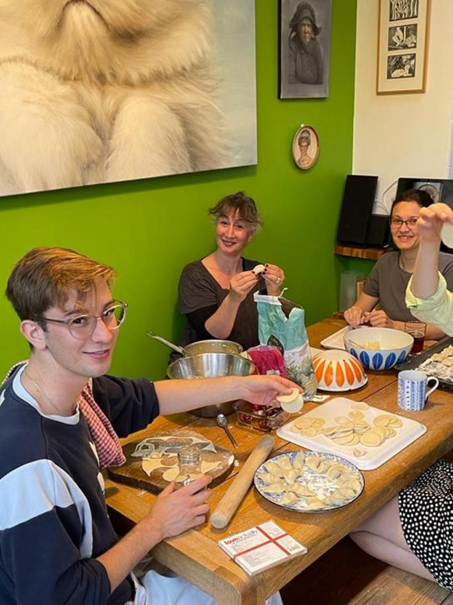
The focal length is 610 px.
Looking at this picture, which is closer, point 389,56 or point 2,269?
point 2,269

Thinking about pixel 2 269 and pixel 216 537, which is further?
pixel 2 269

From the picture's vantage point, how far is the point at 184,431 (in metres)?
1.54

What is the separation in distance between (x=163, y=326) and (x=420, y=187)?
150 cm

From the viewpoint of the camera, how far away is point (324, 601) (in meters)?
1.89

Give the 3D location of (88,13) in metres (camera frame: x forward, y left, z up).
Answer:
(2.06, 0.45, 0.95)

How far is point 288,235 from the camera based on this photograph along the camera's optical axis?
9.98 ft

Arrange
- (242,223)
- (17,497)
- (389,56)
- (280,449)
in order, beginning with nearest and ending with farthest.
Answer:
(17,497)
(280,449)
(242,223)
(389,56)

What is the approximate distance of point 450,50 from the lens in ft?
9.34

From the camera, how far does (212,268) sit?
7.99ft

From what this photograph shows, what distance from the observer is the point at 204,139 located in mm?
2486

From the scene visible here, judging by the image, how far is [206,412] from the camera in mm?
1602

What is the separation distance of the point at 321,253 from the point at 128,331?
132 cm

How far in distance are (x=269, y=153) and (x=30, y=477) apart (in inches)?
84.0

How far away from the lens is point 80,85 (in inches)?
81.8

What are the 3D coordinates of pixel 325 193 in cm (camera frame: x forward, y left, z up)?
(322, -52, 57)

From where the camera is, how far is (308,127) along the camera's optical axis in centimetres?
299

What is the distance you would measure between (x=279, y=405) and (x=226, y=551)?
491 mm

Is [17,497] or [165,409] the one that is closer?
[17,497]

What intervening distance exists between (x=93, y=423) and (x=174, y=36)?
5.27 ft

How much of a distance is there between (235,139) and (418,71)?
1.05 metres

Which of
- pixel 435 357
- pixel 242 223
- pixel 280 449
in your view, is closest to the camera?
pixel 280 449

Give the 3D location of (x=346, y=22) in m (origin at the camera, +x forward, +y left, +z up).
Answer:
(3.09, -0.60, 1.39)
